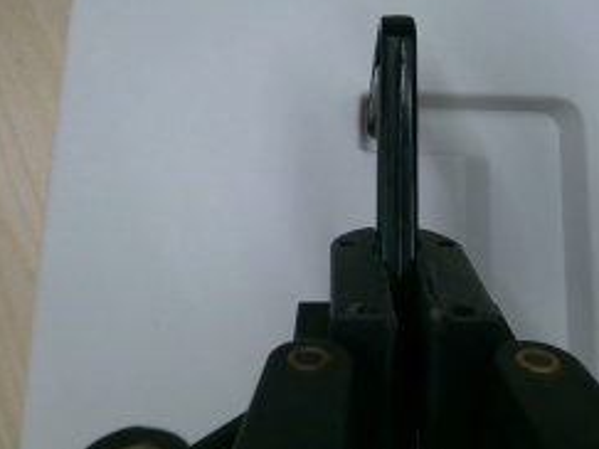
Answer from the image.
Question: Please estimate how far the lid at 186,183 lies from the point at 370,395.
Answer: 114 mm.

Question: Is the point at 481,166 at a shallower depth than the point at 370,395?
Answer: No.

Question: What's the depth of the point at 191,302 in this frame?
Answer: 166 mm.

